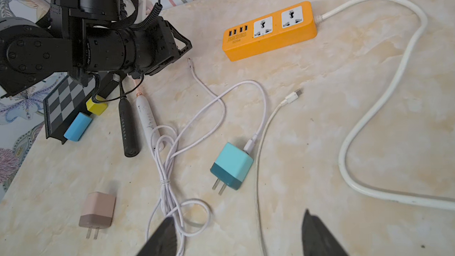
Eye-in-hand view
If crop_x is updated from the pink plug adapter's center x to the teal charger block located at (232, 164)'s center x, does the crop move toward the right or left?
right
The arm sets a ruler down so it separates the pink plug adapter from the teal charger block located at (232, 164). Which side of the ruler is the pink plug adapter on in the image, right or left?
left
